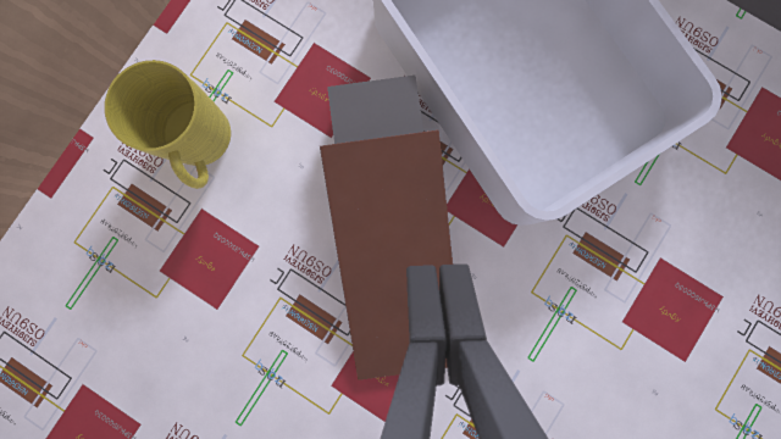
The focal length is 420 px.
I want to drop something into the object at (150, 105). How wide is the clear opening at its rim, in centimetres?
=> roughly 7.7 centimetres
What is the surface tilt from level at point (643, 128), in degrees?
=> roughly 0°
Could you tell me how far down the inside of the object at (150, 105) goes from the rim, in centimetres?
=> roughly 8.5 centimetres
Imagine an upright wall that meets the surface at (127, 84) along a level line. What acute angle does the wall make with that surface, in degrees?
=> roughly 1°
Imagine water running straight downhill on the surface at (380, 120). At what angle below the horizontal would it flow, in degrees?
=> roughly 0°
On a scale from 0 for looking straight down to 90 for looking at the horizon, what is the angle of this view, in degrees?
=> roughly 4°
